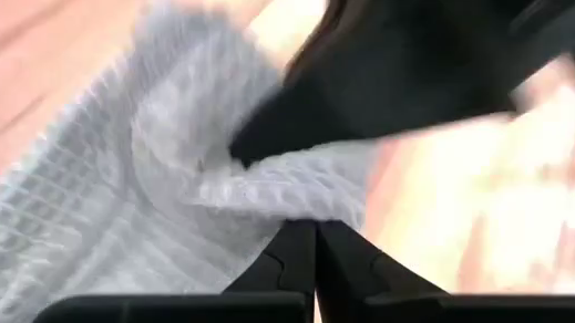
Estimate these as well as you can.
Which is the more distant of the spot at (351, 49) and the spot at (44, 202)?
spot at (44, 202)
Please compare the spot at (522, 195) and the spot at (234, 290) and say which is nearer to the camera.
spot at (234, 290)
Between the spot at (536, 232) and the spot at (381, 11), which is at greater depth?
spot at (536, 232)
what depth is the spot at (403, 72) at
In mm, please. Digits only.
101
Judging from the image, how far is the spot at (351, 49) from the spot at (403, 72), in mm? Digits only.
16
